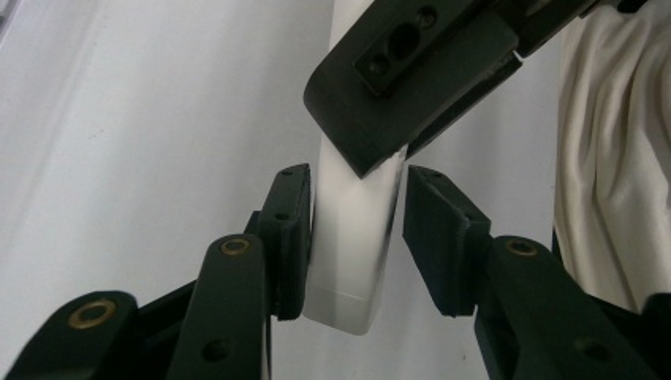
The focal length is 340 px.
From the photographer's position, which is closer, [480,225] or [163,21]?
[480,225]

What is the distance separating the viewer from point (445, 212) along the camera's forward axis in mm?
77

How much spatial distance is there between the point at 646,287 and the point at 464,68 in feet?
0.572

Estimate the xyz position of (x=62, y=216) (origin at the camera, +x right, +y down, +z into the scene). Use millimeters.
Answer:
(-121, 11, 151)

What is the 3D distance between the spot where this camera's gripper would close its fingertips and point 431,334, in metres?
0.077

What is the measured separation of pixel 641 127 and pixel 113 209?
0.261m

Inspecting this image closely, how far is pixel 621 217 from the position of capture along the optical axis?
16.9 centimetres

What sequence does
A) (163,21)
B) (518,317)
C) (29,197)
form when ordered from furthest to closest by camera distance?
(163,21) > (29,197) > (518,317)

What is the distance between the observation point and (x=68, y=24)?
0.556 feet

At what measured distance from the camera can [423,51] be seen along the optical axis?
0.061m

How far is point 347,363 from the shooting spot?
0.485 feet

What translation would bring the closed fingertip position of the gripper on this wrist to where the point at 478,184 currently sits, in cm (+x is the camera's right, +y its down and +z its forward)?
(6.1, -1.0, 5.6)

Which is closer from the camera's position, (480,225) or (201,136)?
(480,225)

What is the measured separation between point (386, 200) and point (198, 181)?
10.7cm

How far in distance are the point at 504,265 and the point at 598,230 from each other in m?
0.154

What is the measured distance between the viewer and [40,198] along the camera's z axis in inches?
5.97

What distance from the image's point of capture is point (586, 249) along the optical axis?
0.567ft

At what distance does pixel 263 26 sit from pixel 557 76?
6.32 inches

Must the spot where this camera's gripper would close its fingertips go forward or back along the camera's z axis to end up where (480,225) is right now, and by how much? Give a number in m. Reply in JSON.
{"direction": "back", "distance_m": 0.044}

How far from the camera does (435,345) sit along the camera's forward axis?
15.2 centimetres

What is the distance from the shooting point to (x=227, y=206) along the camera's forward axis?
0.158 metres

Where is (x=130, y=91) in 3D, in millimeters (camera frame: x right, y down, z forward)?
(-99, -48, 165)

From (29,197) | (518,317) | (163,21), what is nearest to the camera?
(518,317)

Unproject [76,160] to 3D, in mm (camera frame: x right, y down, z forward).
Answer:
(-119, -14, 156)

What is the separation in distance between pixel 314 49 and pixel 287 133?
0.048 meters

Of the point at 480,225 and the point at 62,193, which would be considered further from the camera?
the point at 62,193

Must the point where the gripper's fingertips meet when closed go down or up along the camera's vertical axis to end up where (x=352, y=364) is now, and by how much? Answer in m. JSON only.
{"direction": "down", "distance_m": 0.068}
